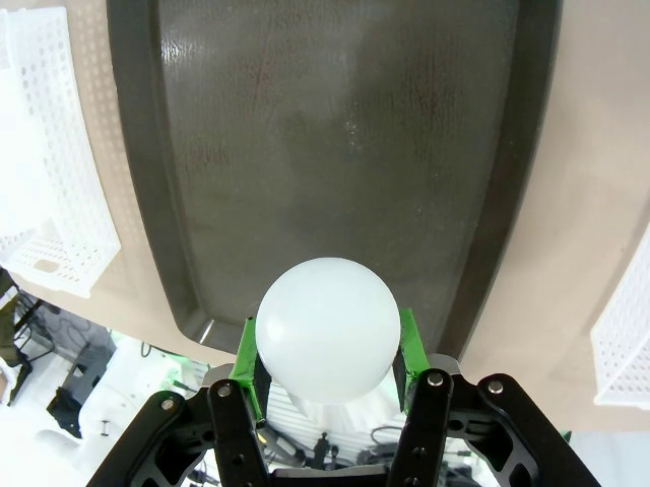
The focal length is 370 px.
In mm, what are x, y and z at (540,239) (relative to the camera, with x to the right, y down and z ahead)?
(159, -8, 242)

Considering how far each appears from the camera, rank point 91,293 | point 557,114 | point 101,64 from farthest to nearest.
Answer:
point 91,293 > point 101,64 > point 557,114

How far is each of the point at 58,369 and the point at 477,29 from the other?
383.7 cm

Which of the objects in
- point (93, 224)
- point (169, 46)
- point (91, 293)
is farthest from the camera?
point (91, 293)

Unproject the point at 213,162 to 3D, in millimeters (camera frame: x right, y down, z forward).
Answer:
(-86, -67, 268)

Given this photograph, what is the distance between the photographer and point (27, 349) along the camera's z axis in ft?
8.98

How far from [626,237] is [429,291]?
0.17 meters

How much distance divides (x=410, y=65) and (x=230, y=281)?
247 millimetres

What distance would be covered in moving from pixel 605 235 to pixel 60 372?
3.83 m

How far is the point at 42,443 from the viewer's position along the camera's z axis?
49.6 cm

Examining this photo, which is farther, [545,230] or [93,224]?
[93,224]

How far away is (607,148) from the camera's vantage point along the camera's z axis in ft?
0.62

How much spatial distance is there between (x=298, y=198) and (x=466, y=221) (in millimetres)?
123

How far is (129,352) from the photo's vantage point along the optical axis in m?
0.70

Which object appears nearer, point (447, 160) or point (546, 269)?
point (447, 160)

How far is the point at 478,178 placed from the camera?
0.737ft

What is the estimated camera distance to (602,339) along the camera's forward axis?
24.9 cm

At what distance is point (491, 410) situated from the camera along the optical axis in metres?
0.09

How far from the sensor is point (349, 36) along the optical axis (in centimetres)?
19.3

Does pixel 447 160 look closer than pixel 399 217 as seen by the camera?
Yes

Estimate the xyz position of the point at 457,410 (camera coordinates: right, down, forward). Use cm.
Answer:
(3.7, 4.5, 9.3)

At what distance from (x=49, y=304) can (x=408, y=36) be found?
3289 mm

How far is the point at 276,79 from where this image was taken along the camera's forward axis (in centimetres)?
21.9
